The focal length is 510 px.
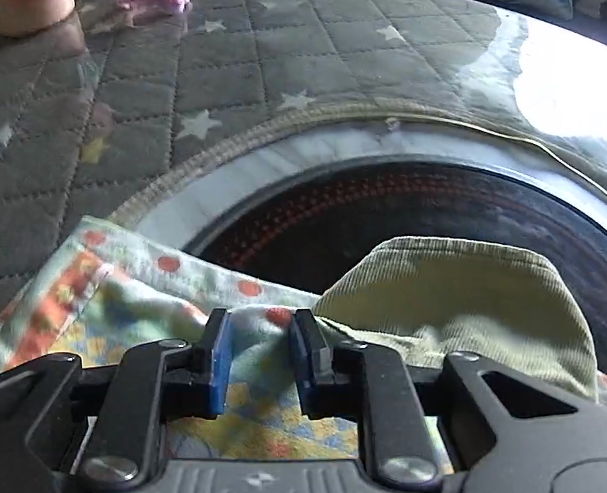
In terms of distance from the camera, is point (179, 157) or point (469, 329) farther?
point (179, 157)

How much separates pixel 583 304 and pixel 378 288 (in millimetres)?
98

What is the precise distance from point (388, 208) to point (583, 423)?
17.2cm

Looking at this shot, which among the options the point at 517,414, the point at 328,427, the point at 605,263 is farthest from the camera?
the point at 605,263

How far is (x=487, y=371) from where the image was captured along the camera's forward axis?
0.288 ft

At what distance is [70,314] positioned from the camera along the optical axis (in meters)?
0.173

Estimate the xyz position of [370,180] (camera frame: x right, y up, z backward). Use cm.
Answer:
(3.3, 3.2, -24.5)

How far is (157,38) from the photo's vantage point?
35.5 cm

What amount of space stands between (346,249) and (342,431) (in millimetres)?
94

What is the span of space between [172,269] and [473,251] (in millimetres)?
116

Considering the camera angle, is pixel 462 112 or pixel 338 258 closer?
pixel 338 258

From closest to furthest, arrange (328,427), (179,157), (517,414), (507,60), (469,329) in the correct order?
(517,414) → (328,427) → (469,329) → (179,157) → (507,60)

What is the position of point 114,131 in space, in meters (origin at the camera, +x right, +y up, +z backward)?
(-0.108, 0.065, -0.272)

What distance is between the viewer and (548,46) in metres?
0.350

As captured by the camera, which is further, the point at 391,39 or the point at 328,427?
the point at 391,39

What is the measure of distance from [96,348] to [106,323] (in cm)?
1.1

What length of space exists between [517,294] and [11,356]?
0.173 m

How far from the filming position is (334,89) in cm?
29.7

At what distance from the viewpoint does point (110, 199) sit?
0.234 meters

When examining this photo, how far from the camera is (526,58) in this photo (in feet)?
1.090

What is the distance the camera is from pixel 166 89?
0.992ft

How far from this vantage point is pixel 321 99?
0.289m

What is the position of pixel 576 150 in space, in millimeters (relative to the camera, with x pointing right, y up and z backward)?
(159, 51, -259)
